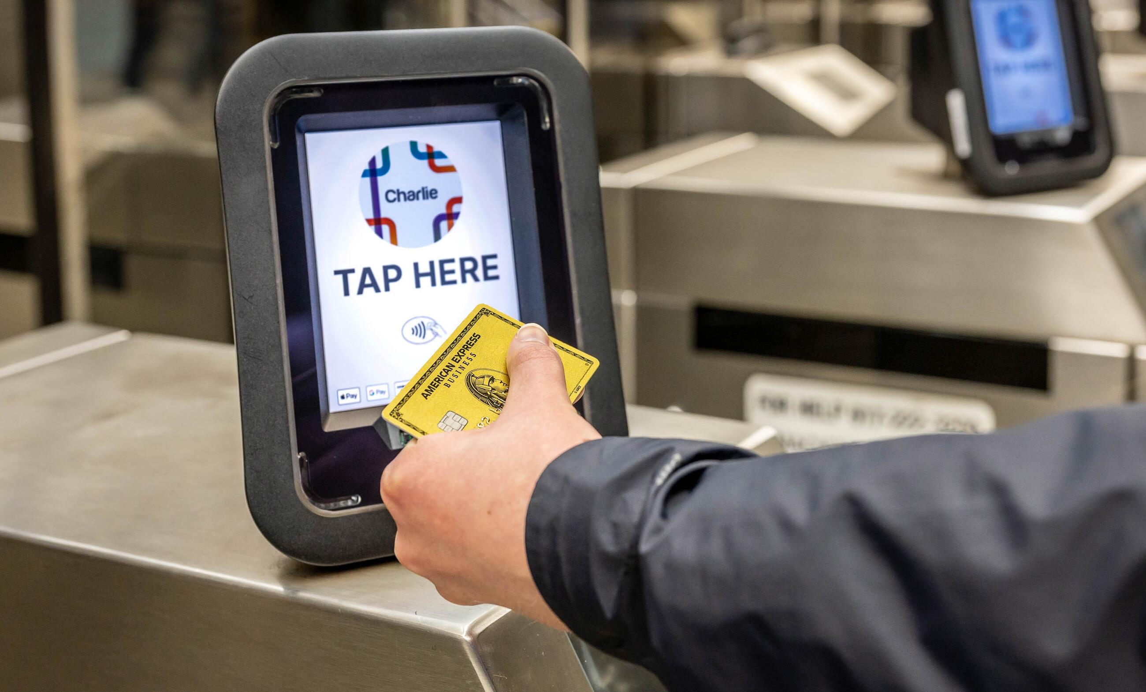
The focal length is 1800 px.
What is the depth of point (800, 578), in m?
0.657
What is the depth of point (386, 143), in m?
0.827
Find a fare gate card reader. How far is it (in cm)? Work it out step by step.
Location: (394, 247)
Opposite edges: (275, 545), (486, 27)
Size in the image = √((486 - 275)² + (545 - 27)²) = 559 px
Actual size ≈ 25.5 cm
Distance from the camera = focal length · actual size / size in the image = 1800 · 25.5 / 559 = 82.1 cm
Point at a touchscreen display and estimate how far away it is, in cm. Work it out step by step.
Location: (402, 249)
Opposite edges: (336, 427), (441, 125)
Size in the image = √((441 - 336)² + (427 - 125)²) = 320 px
Actual size ≈ 14.7 cm
Distance from the camera = focal length · actual size / size in the image = 1800 · 14.7 / 320 = 82.7 cm
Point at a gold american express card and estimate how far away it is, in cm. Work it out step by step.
Location: (474, 378)
Opposite edges: (382, 413), (565, 344)
Size in the image = √((565 - 382)² + (413 - 344)²) = 196 px
Actual size ≈ 8.5 cm
Distance from the camera = focal length · actual size / size in the image = 1800 · 8.5 / 196 = 78.1 cm
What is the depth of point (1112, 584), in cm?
62.1
